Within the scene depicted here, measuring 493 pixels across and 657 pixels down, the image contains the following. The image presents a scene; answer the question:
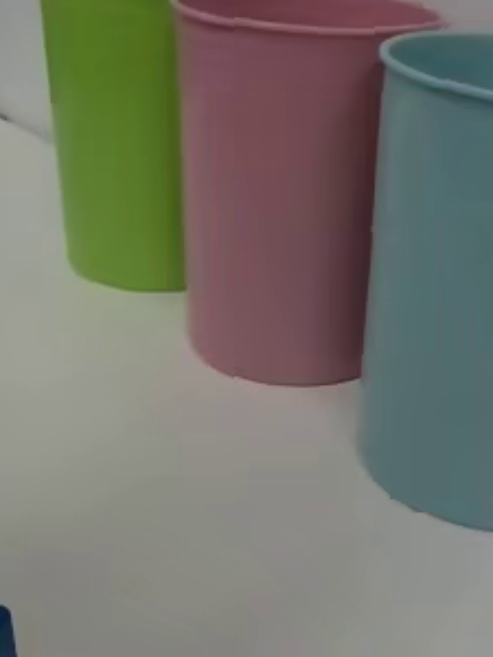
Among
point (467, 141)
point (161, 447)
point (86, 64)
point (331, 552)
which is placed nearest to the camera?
point (467, 141)

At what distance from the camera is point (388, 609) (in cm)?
38.9

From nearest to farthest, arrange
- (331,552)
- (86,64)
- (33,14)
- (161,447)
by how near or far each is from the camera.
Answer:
1. (331,552)
2. (161,447)
3. (86,64)
4. (33,14)

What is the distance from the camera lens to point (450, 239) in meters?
0.382

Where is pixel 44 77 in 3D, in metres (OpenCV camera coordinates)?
(-0.218, -0.273, 0.982)

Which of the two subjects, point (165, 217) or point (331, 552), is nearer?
point (331, 552)

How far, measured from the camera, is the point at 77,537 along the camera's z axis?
0.430 m

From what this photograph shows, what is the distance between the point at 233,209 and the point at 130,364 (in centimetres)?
13.4

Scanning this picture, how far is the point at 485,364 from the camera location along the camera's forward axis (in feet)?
1.309

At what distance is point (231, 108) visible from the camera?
1.599ft

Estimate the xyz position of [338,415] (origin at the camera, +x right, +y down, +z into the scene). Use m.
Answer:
(0.058, 0.054, 0.535)

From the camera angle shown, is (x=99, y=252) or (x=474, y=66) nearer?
(x=474, y=66)

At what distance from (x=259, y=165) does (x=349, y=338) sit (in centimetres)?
12.6

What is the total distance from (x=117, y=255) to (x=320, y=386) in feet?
0.669

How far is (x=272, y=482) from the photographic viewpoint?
47.2 cm

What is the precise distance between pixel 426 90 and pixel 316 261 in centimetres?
16.9

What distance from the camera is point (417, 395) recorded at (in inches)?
16.90

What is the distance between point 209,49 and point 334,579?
11.35 inches

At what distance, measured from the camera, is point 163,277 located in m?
0.675

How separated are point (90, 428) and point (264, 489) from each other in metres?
0.114

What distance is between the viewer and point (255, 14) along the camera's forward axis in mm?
586

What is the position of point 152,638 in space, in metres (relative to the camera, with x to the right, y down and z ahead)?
(-0.041, 0.135, 0.374)
